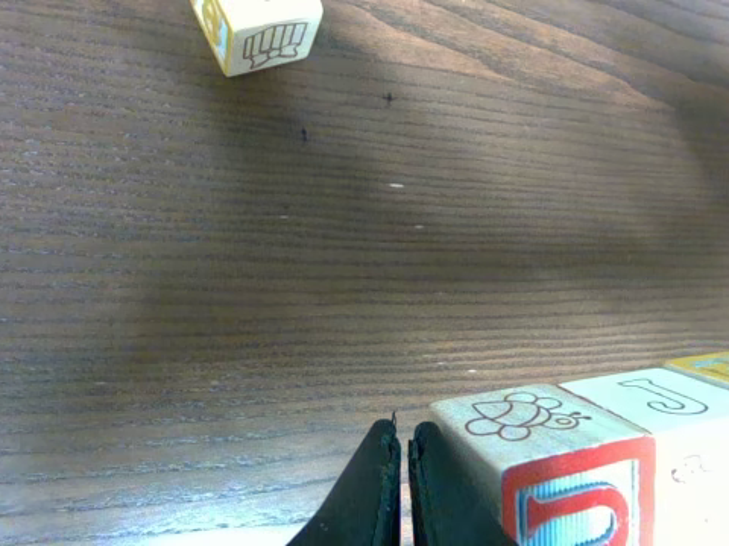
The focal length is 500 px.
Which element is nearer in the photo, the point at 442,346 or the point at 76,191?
the point at 76,191

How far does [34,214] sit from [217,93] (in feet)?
0.219

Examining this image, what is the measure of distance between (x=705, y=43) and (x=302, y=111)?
0.784ft

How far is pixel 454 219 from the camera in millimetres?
192

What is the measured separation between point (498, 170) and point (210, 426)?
0.145 metres

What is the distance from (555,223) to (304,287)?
4.42 inches

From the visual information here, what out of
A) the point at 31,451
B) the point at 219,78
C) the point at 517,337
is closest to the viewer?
the point at 31,451

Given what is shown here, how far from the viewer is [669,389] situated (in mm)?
98

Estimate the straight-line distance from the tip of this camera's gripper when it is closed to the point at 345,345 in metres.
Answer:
0.078

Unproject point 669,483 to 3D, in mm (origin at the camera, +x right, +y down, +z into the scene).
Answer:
(54, 37, 82)

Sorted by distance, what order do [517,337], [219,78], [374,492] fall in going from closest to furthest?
[374,492] < [219,78] < [517,337]

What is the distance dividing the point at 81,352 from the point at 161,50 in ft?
0.325

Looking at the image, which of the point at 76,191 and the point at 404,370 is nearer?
the point at 76,191

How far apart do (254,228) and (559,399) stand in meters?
0.112

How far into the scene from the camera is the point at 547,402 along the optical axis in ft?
0.309

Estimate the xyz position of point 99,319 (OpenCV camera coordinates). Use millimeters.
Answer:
(-77, 14, 150)

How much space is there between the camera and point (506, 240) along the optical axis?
19.8 cm

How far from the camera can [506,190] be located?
7.95 inches

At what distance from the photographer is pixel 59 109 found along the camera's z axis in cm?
15.5

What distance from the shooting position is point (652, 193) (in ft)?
0.750

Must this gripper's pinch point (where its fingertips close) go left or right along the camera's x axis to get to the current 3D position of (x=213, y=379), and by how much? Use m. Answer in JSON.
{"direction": "left", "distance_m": 0.054}

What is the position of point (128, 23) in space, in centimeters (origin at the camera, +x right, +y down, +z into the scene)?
(-7.6, -8.1, 16.5)

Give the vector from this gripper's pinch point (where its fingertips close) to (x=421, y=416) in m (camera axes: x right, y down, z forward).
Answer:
(0.013, 0.017, 0.081)

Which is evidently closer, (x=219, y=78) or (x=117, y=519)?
(x=117, y=519)

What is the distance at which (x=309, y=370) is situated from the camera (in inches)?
6.54

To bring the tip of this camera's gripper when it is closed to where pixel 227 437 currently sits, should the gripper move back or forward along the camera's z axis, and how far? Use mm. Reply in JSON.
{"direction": "forward", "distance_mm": 61}

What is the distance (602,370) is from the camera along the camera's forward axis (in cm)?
20.4
